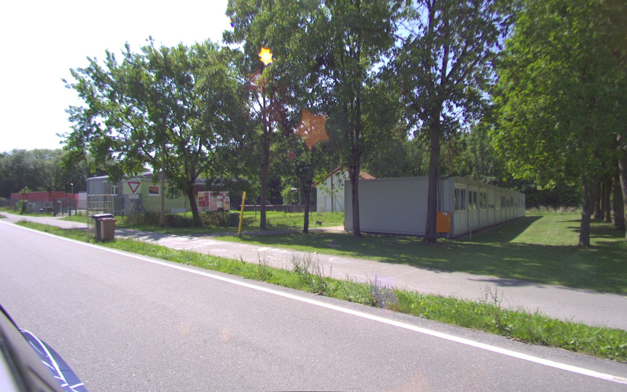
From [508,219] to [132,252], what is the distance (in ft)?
104

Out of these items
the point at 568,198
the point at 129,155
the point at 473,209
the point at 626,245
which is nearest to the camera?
the point at 626,245

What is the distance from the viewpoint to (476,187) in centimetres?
1940

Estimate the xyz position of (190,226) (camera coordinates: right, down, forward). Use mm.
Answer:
(-8779, 2254, 24120)

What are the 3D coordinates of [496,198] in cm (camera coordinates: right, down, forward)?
(1423, 28, 2474)

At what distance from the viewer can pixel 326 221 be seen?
2846cm

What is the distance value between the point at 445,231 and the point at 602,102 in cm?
777

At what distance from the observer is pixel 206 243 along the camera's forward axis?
11943 mm

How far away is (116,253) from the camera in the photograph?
965 centimetres

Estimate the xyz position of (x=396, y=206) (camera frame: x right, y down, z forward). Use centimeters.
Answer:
(463, 61, 1708)

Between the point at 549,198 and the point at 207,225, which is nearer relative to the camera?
the point at 207,225

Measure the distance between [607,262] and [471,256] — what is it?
10.3ft

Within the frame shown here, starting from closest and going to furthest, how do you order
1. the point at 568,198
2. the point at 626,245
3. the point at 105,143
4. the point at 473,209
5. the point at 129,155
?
the point at 626,245 < the point at 473,209 < the point at 105,143 < the point at 129,155 < the point at 568,198

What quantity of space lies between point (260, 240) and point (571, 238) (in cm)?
1442

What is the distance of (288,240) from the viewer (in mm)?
13613

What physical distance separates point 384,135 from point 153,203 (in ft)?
96.4

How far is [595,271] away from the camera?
6874 millimetres

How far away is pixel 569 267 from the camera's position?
24.3 ft

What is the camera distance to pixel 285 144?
1753 cm

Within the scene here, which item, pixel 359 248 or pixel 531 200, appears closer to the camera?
pixel 359 248

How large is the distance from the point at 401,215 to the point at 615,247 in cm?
814

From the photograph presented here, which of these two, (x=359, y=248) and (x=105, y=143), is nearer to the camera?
(x=359, y=248)

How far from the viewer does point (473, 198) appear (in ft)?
61.8
